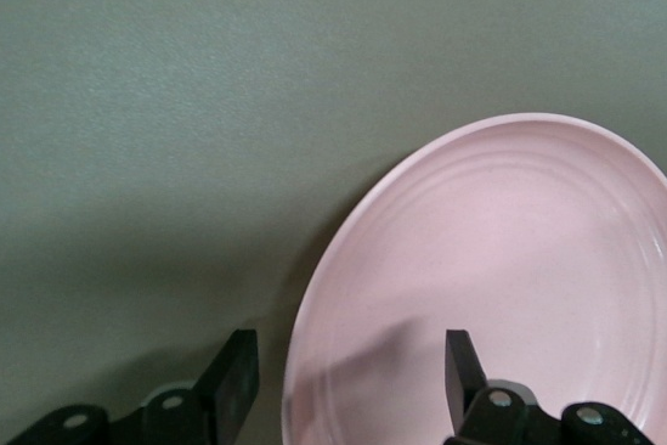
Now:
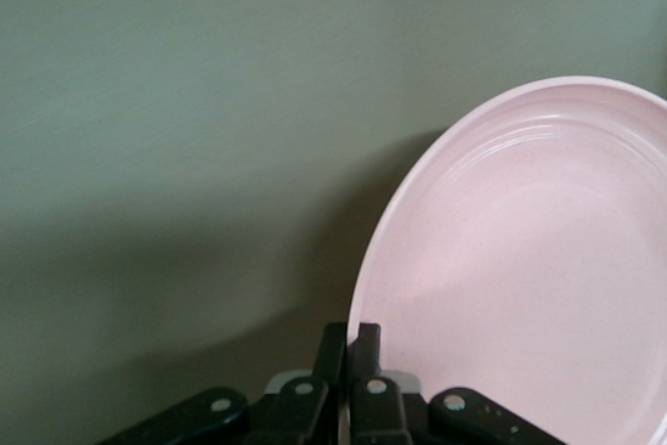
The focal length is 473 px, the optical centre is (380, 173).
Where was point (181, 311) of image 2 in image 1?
[294, 211]
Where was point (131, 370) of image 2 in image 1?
[243, 271]
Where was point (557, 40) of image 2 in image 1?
out of view
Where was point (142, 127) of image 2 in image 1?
[253, 5]
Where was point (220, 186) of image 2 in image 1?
[333, 75]
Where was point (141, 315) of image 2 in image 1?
[253, 211]
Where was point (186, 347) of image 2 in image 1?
[299, 250]
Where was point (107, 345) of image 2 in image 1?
[218, 242]
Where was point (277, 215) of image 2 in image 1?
[392, 112]
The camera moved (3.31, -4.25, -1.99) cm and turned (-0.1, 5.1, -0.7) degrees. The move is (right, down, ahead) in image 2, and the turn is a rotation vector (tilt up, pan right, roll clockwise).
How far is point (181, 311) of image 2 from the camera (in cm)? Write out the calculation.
In image 1: (294, 211)
Lens distortion: small
With the camera's turn undone = (294, 211) rotated by (0.1, -5.1, 0.7) degrees = (249, 210)
Parallax in y = 210 - 311 = -101 px
Pixels from centre = 210 - 173 = 37 px
Depth = (focal length * move down - pixels from centre * move ahead) / parallax = (473 * (-4.25) - 37 * (-1.99)) / (-101) = (-2010.25 - (-73.63)) / (-101) = -1936.62 / (-101) = 19.2 cm
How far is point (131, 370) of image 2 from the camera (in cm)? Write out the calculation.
In image 1: (243, 271)
Lens distortion: small
With the camera's turn undone = (243, 271) rotated by (0.1, -5.1, 0.7) degrees = (195, 271)
Parallax in y = 271 - 370 = -99 px
Pixels from centre = 271 - 173 = 98 px
Depth = (focal length * move down - pixels from centre * move ahead) / parallax = (473 * (-4.25) - 98 * (-1.99)) / (-99) = (-2010.25 - (-195.02)) / (-99) = -1815.23 / (-99) = 18.3 cm
